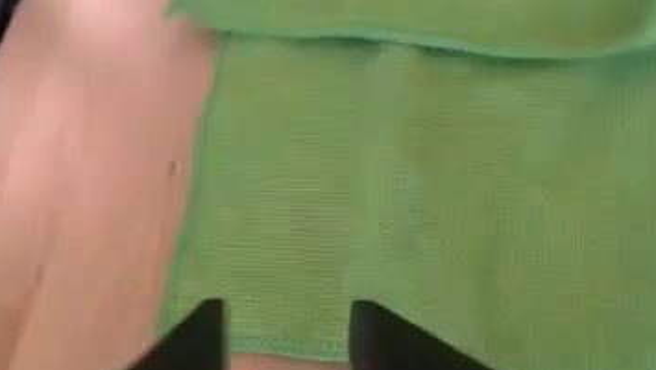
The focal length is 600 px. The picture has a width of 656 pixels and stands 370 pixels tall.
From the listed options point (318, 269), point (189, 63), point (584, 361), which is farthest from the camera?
point (189, 63)

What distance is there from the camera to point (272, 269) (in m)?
0.220

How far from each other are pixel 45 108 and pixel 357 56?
15.9 centimetres

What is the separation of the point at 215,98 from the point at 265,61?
2.7 centimetres

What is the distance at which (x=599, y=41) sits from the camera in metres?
0.233

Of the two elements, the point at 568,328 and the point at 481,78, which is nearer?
the point at 568,328

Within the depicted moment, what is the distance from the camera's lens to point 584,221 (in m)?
0.203

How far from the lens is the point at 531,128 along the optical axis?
22.4 cm

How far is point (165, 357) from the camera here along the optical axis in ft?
0.257

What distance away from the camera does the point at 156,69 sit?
0.938ft

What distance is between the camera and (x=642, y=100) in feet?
0.722

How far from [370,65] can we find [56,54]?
172mm

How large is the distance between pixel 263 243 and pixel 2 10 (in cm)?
23.9

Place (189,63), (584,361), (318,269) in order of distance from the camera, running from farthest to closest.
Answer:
(189,63) → (318,269) → (584,361)

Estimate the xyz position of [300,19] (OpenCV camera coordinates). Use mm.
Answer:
(-14, -73, 276)

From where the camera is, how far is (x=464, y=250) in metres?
0.207

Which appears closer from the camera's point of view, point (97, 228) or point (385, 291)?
point (385, 291)

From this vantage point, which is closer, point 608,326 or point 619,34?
point 608,326

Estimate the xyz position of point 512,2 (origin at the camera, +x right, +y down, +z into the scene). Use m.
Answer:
(0.069, -0.069, 0.251)

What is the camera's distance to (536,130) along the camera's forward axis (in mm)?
223

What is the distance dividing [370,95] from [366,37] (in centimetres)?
2.7

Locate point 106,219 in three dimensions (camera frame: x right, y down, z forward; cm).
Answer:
(-9.6, 1.4, 25.0)

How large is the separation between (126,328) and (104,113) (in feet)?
0.367
